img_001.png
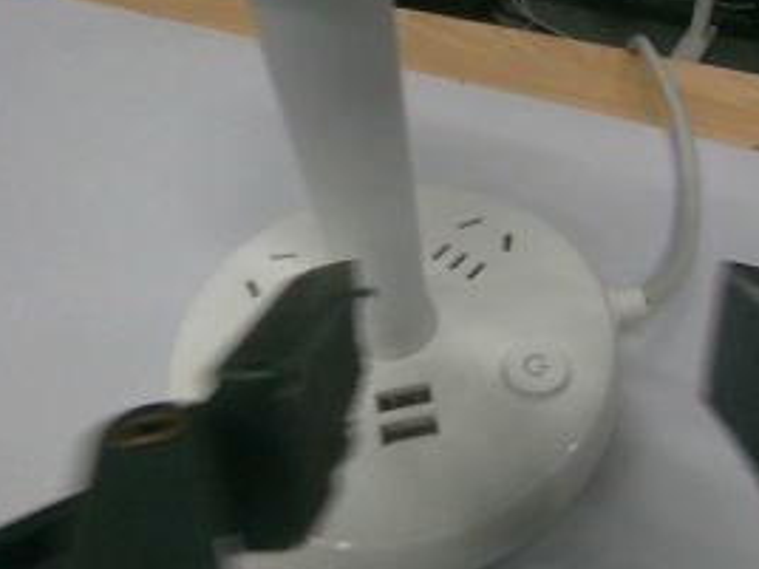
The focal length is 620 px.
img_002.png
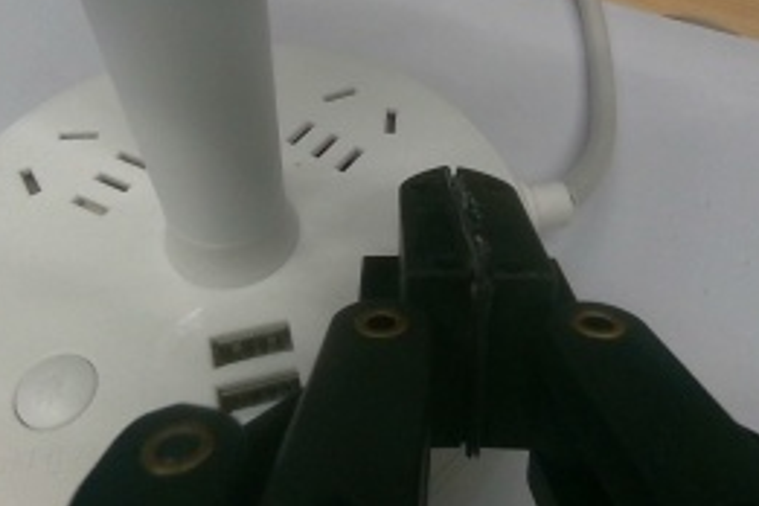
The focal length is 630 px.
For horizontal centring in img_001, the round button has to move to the left.
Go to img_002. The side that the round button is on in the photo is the left.
